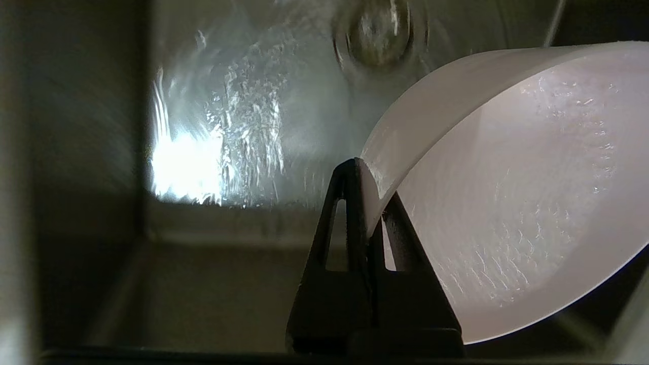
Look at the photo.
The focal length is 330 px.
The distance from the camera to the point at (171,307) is 30.4 cm.
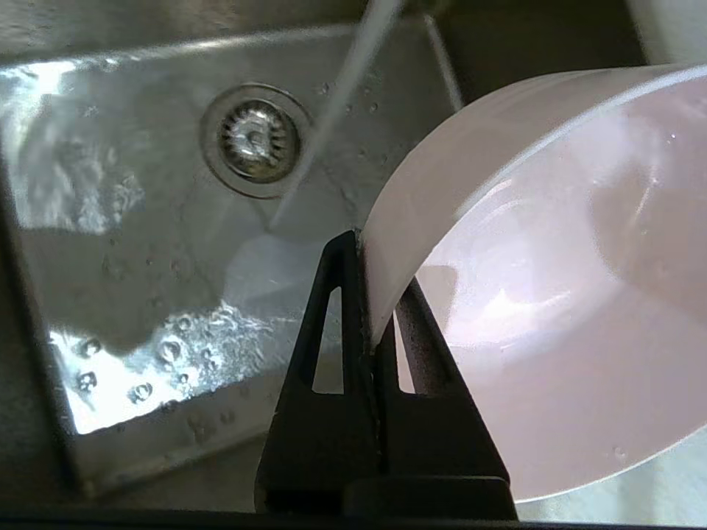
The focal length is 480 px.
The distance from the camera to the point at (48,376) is 38.8 cm.
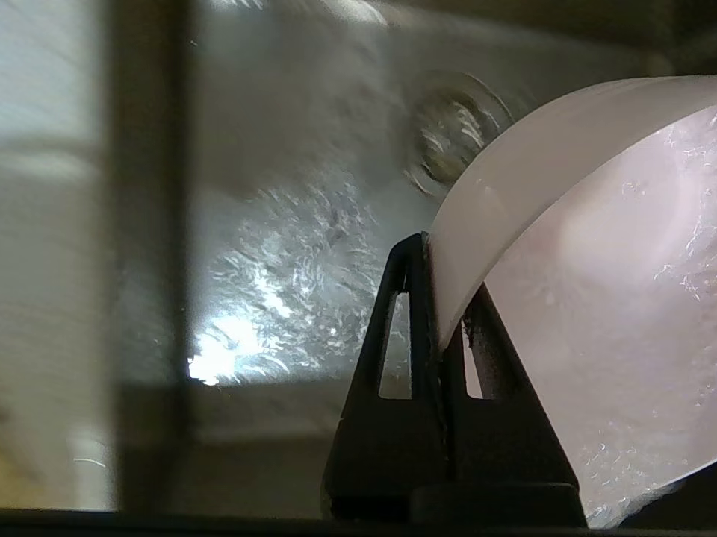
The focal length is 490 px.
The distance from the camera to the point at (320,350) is 44.4 cm.
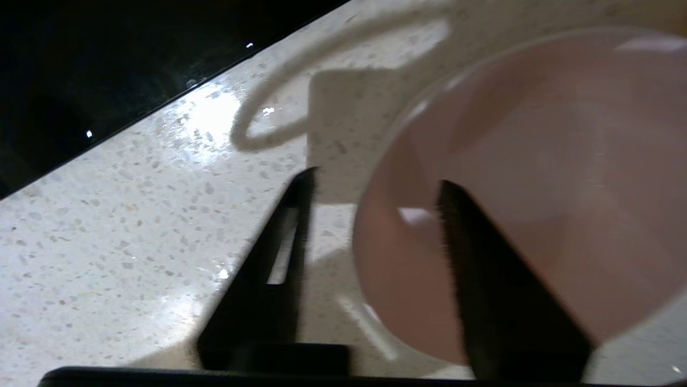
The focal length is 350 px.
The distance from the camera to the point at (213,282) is 18.5 cm.
